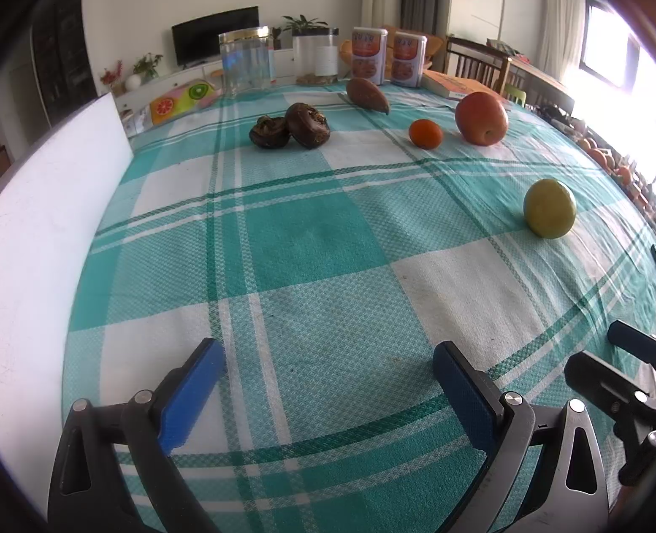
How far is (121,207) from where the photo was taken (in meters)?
0.18

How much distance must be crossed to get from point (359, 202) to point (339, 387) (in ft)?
0.40

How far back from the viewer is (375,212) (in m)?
0.17

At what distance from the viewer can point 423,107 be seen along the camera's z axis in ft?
1.09

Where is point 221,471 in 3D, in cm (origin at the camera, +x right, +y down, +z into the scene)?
(-4.5, 8.6, 7.7)

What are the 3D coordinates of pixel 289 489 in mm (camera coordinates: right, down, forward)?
(-15, 89, 75)

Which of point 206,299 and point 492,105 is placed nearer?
point 206,299

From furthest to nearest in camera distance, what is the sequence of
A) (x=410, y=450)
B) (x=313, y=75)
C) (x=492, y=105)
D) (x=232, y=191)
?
1. (x=313, y=75)
2. (x=492, y=105)
3. (x=232, y=191)
4. (x=410, y=450)

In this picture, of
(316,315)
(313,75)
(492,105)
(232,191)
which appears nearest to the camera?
(316,315)

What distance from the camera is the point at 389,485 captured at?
7.6 centimetres

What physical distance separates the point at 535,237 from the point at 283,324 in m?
0.20

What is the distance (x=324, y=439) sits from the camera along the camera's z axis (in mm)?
90

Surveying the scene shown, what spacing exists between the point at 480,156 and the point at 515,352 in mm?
220

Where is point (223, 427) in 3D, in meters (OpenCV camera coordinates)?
(-0.045, 0.069, 0.090)

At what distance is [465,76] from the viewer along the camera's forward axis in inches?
60.21

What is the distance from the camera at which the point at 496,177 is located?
21.2 centimetres

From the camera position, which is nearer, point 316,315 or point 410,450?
point 410,450

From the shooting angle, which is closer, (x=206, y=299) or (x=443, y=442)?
(x=443, y=442)

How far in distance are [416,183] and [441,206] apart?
0.03m

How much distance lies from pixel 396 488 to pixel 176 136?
1.303 ft

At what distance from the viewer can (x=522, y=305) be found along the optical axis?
0.12 metres

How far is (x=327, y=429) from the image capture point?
3.64 inches

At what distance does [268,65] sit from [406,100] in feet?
0.77
